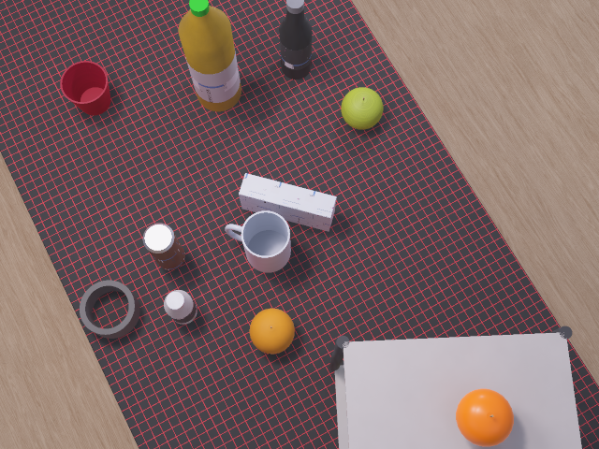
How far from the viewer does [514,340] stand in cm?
108.1

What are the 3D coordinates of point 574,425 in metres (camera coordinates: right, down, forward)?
(0.369, 0.270, 1.048)

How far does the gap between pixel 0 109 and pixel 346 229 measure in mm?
712

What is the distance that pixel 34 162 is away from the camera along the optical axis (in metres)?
1.49

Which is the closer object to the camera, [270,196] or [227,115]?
[270,196]

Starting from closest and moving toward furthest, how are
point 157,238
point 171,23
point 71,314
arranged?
point 157,238
point 171,23
point 71,314

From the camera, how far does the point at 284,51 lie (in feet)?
4.75

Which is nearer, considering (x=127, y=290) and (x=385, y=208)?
(x=127, y=290)

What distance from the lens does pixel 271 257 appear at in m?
1.32

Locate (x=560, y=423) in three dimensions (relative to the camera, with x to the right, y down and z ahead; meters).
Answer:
(0.350, 0.267, 1.049)

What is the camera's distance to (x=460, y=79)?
7.900ft

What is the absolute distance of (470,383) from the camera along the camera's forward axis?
3.491 feet

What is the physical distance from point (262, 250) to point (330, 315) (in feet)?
0.57

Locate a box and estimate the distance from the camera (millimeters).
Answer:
[287,201], 1370 millimeters

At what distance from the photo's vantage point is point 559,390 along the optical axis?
3.482 feet

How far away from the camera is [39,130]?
1.50 metres

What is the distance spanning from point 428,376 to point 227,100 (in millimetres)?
681

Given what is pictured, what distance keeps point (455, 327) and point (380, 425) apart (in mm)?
394
